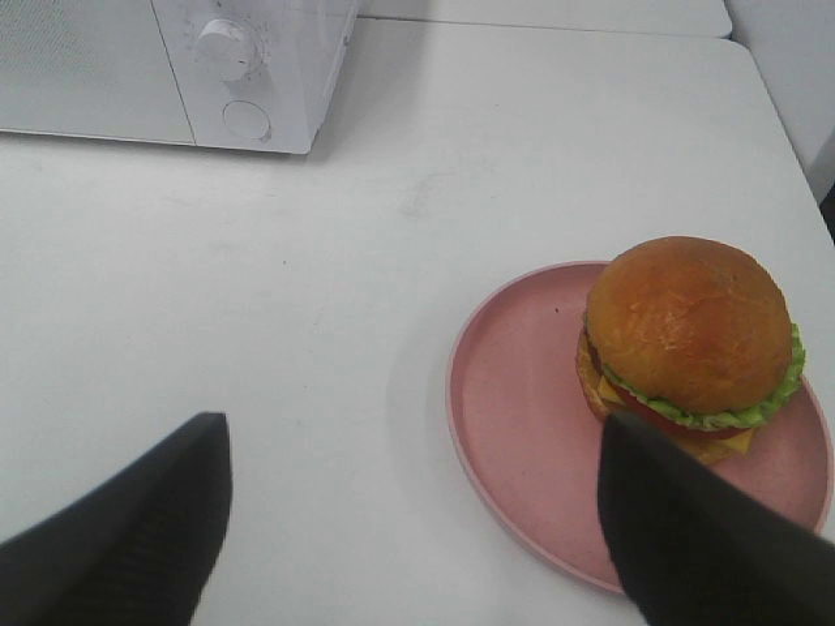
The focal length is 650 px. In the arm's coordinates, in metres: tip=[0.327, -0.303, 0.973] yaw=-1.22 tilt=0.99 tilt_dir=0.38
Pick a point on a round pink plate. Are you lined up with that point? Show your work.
Round pink plate: pixel (522, 417)
Spot straight below the gripper: below the picture
Offset right in the picture: about 0.056 m
Offset up in the picture: about 0.113 m
Picture right, in the arm's axes = (cos(yaw), sin(yaw)) = (cos(-1.22), sin(-1.22)) = (0.344, -0.939)
Picture up, in the arm's axes = (-sin(yaw), cos(yaw)) = (0.939, 0.344)
Move = offset right * picture right + offset up * picture up = 0.056 * (0.344, -0.939) + 0.113 * (0.939, 0.344) = (0.125, -0.014) m
Target = tip + move = (0.327, -0.303) + (0.125, -0.014) = (0.452, -0.317) m
Length of the move = sqrt(0.125^2 + (-0.014)^2) = 0.126 m
Lined up (within 0.02 m)? 0.126 >= 0.02, so no
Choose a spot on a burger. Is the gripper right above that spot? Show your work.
Burger: pixel (690, 342)
Spot straight below the gripper: below the picture
Offset right in the picture: about 0.125 m
Offset up in the picture: about 0.111 m
Picture right, in the arm's axes = (cos(yaw), sin(yaw)) = (cos(-1.22), sin(-1.22)) = (0.344, -0.939)
Picture up, in the arm's axes = (-sin(yaw), cos(yaw)) = (0.939, 0.344)
Move = offset right * picture right + offset up * picture up = 0.125 * (0.344, -0.939) + 0.111 * (0.939, 0.344) = (0.147, -0.079) m
Target = tip + move = (0.327, -0.303) + (0.147, -0.079) = (0.474, -0.382) m
Length of the move = sqrt(0.147^2 + (-0.079)^2) = 0.167 m
Lined up (within 0.02 m)? 0.167 >= 0.02, so no
